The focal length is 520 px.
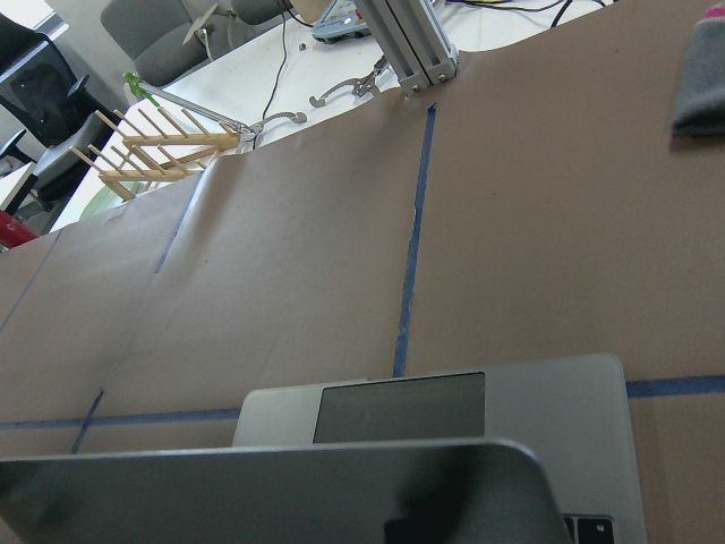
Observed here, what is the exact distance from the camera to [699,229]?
1.115 feet

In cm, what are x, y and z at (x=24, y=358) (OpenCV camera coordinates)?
(-51.1, 13.3, 78.5)

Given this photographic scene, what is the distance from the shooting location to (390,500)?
0.161m

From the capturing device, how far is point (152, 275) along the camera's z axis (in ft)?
2.348

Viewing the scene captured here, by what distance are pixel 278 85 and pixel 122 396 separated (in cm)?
75.4

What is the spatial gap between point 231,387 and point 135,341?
0.212 m

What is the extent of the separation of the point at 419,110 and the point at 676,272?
1.137 ft

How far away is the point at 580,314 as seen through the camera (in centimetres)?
35.1

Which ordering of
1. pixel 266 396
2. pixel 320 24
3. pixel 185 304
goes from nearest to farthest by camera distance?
pixel 266 396
pixel 185 304
pixel 320 24

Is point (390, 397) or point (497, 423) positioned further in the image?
point (390, 397)

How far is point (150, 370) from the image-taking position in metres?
0.590

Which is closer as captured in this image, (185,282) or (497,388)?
(497,388)

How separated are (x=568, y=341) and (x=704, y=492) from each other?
0.367ft

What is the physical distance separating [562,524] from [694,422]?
184mm

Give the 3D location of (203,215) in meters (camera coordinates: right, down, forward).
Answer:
(-0.226, -0.076, 0.736)

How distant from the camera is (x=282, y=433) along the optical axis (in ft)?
1.381

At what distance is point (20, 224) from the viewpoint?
4.083ft

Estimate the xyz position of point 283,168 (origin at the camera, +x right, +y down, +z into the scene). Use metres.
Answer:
(-0.105, -0.134, 0.689)

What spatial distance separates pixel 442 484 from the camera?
0.152 meters

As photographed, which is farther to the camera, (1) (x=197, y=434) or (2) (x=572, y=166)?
(1) (x=197, y=434)

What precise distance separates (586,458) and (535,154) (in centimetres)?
26.5

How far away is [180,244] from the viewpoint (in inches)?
28.55

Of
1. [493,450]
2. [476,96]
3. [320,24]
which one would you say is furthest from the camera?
[320,24]
